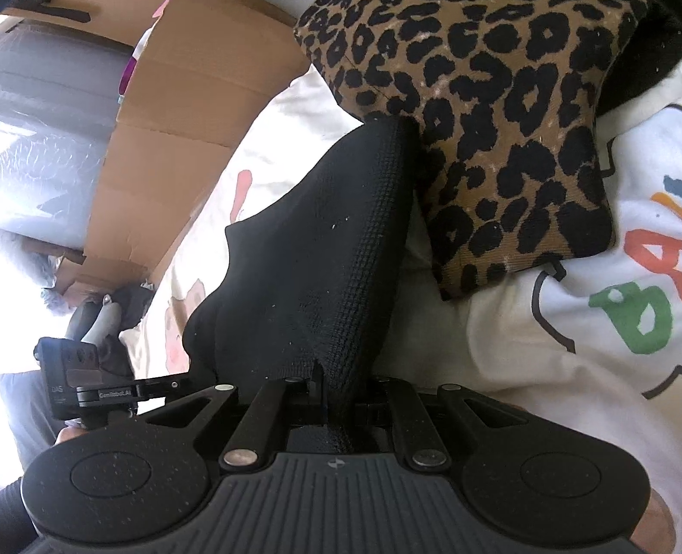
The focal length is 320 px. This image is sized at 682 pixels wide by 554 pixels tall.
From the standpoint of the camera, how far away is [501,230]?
14.1 centimetres

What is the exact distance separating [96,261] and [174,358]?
0.464 m

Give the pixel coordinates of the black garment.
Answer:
(315, 264)

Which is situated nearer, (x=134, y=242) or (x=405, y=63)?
(x=405, y=63)

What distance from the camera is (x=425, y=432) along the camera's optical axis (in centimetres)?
6.2

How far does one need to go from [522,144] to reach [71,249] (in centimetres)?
99.5

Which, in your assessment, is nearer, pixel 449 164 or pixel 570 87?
pixel 570 87

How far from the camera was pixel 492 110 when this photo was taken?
5.28 inches

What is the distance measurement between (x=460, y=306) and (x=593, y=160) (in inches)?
4.06

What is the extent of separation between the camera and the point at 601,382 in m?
0.102

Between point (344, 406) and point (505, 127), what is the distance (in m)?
0.148

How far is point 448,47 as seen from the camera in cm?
13.2

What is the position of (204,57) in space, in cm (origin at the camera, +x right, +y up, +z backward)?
(-16.8, 27.4, -29.8)

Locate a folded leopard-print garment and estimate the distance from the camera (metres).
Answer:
(491, 148), 0.143 metres

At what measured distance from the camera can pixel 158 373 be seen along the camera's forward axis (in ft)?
1.792

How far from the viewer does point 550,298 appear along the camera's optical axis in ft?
0.415

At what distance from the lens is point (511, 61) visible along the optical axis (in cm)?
11.4

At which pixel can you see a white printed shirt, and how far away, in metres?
(601, 333), 0.110 metres

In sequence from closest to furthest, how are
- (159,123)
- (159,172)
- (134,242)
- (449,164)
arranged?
(449,164) < (159,123) < (159,172) < (134,242)

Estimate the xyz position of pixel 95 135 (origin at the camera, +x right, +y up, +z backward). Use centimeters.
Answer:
(-47.7, 28.0, -43.2)
